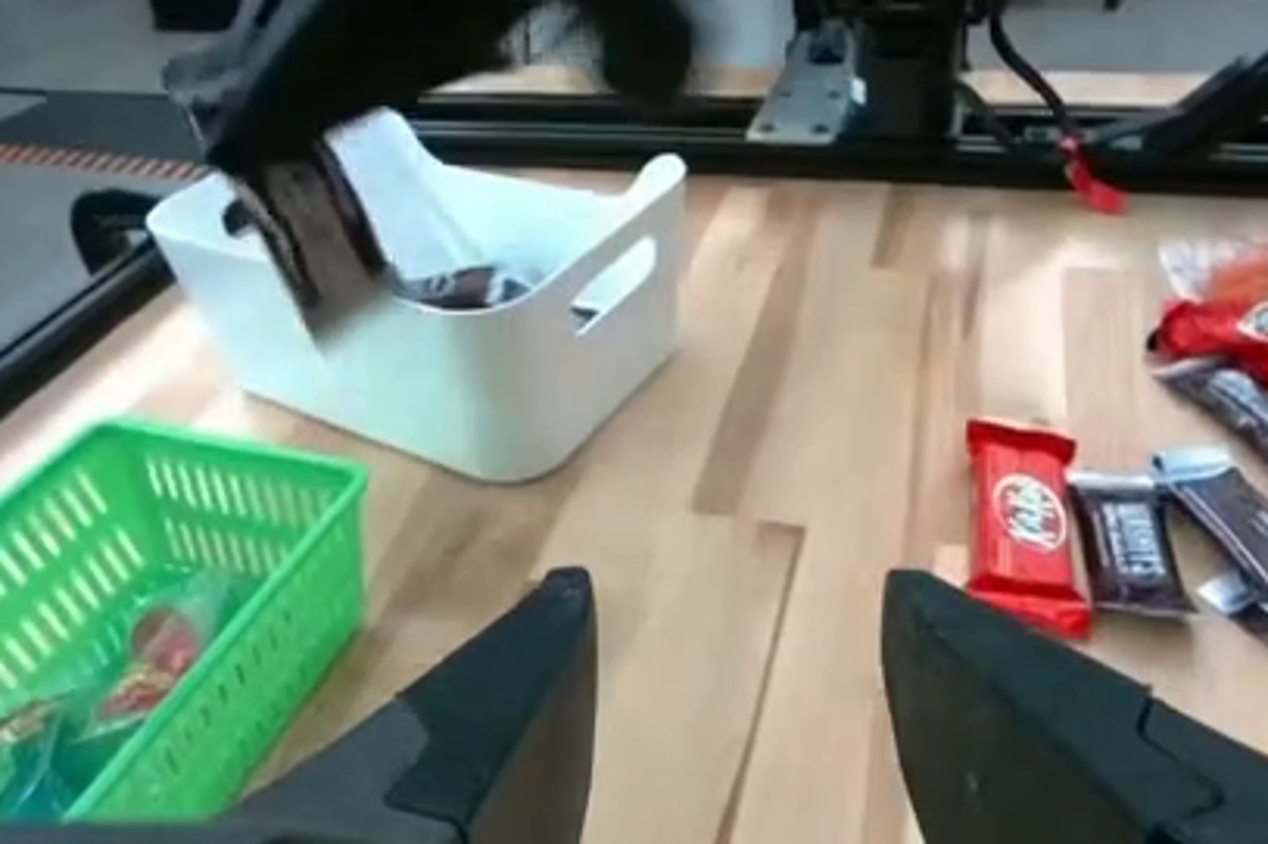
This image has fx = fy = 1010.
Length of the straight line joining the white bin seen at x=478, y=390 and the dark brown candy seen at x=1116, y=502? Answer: 21.9 centimetres.
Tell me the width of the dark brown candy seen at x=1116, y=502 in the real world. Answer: 2.7 centimetres.
